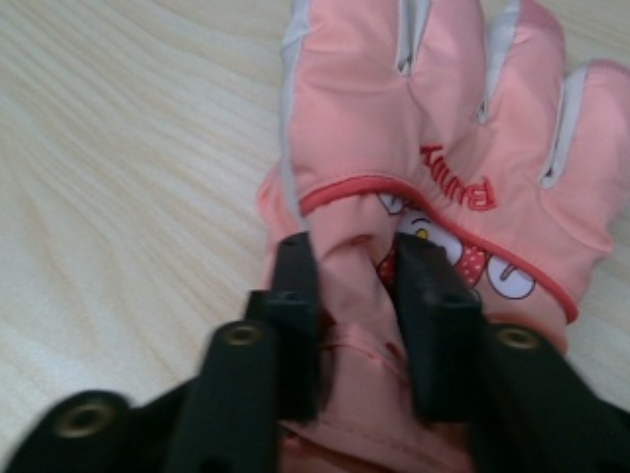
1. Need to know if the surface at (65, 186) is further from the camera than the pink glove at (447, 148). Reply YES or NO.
YES.
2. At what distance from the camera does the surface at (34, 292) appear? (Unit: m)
About 0.14 metres.
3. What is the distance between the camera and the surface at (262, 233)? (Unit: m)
About 0.14 metres.
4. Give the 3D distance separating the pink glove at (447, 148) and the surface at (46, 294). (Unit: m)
About 0.13 metres.
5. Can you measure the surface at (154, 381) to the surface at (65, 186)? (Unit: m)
About 0.08 metres.
